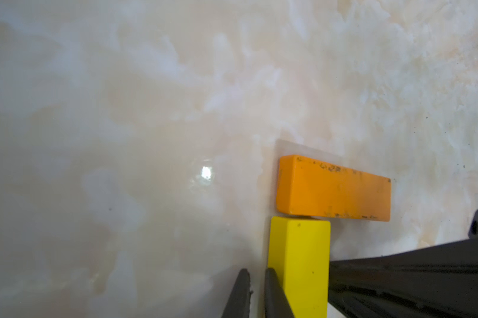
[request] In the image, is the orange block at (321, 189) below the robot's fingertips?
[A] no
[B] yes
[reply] A
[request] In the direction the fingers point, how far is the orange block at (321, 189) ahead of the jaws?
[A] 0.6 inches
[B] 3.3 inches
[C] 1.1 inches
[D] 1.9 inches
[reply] C
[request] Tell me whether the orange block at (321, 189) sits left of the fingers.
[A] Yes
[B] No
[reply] B
